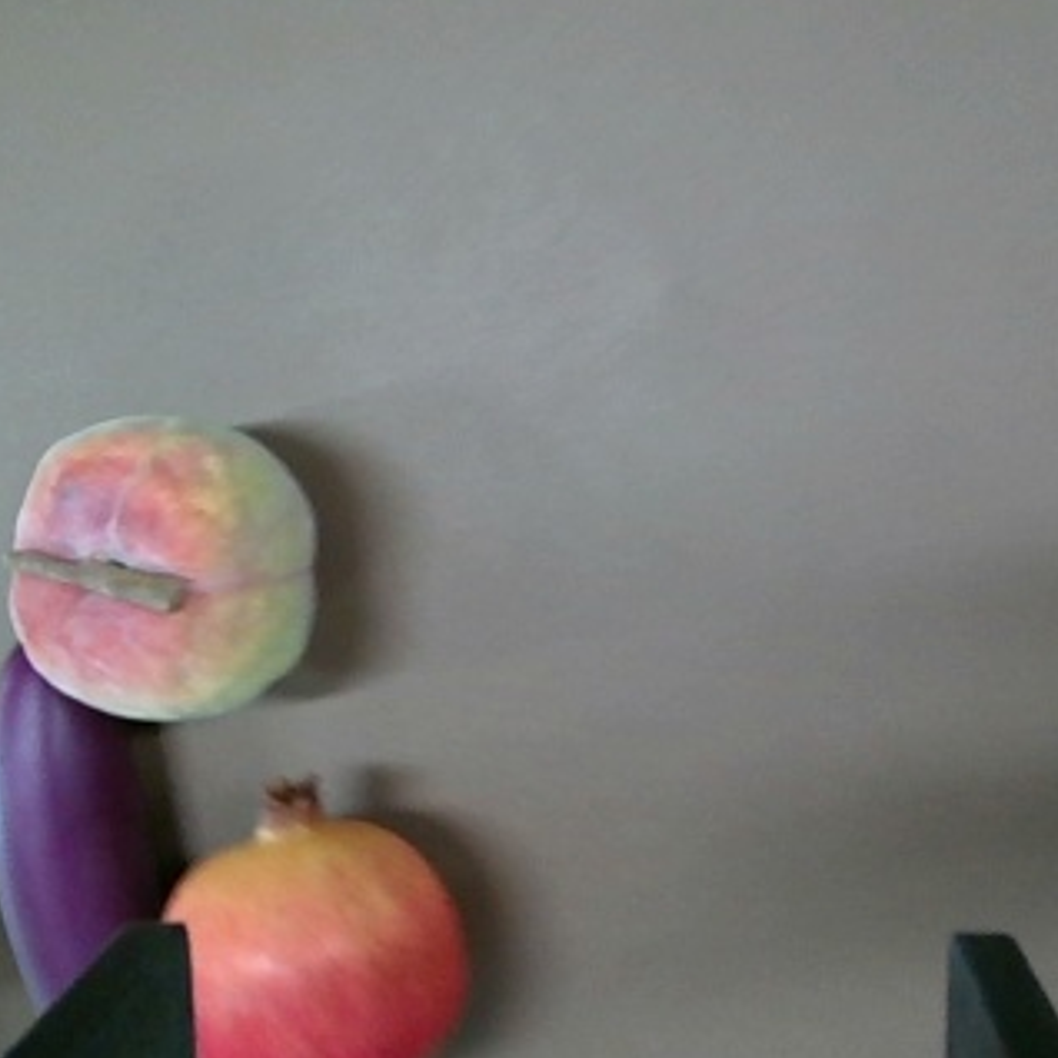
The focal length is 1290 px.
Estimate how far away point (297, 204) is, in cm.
35.7
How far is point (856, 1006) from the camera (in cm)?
33.6
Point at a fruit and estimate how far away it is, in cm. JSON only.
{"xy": [168, 537], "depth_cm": 30.1}
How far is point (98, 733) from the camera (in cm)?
35.4
